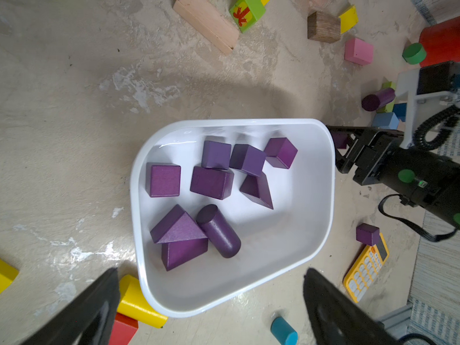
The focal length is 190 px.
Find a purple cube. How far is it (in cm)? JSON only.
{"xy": [280, 150], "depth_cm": 24.7}
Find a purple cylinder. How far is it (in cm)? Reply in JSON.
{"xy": [213, 223], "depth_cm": 21.3}
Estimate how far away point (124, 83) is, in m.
0.190
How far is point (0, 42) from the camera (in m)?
0.150
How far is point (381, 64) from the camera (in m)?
0.386
